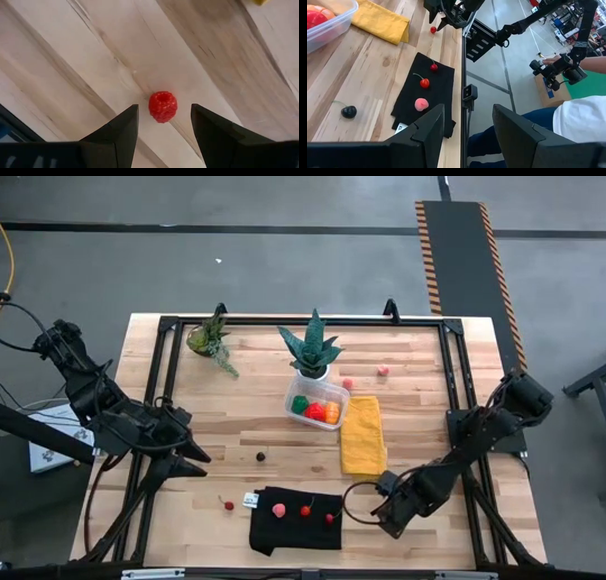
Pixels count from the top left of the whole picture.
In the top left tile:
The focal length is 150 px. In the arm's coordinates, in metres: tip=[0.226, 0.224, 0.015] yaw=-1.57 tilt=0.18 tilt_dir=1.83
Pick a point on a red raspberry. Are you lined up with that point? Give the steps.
Red raspberry: pixel (163, 107)
Where the gripper would land: (168, 103)
Error right in the image ≈ -0.004 m
Error up in the image ≈ -0.003 m
Image right, in the arm's axes = (cos(yaw), sin(yaw)) = (cos(-1.57), sin(-1.57)) = (0.001, -1.000)
Image up, in the arm's axes = (-sin(yaw), cos(yaw)) = (1.000, 0.001)
Move = error right × image right + error up × image up = -0.004 × (0.001, -1.000) + (-0.003) × (1.000, 0.001) = (-0.003, 0.004) m
Target = tip + move = (0.226, 0.224) + (-0.003, 0.004) = (0.223, 0.228) m
Length of the move = √((-0.003)² + 0.004²) = 0.005 m
Lined up (within 0.02 m)? 0.005 < 0.02, so yes
